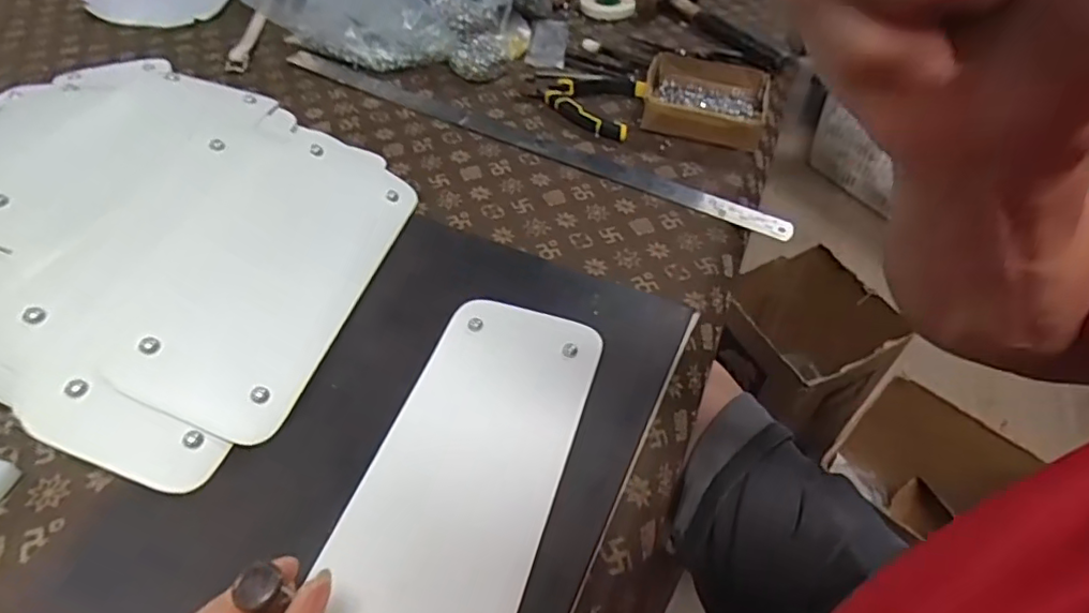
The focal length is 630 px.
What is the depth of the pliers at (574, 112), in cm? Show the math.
Edges: (528, 79), (643, 98)
Physical size across the view ≈ 13.8 cm
Apparent size = √((643 − 528)² + (98 − 79)²) = 117 px
Distance from the camera = focal length × physical size ÷ apparent size = 630 × 13.8 ÷ 117 = 74.3 cm
